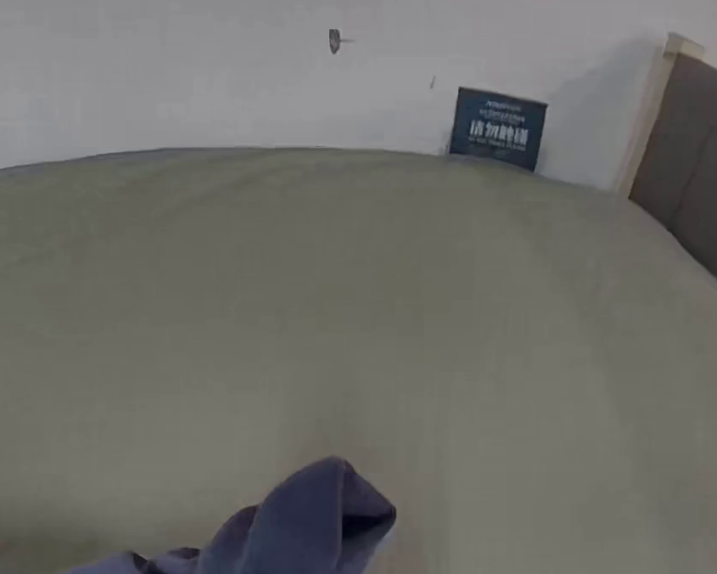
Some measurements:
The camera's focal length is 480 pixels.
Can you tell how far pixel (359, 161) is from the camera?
about 78.4 centimetres
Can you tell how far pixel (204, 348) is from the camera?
about 39.5 centimetres
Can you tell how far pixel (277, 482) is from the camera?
about 30.0 centimetres
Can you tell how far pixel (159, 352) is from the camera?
about 38.5 centimetres
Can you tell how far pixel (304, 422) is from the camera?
about 34.3 centimetres
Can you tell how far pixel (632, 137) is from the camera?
about 88.6 centimetres
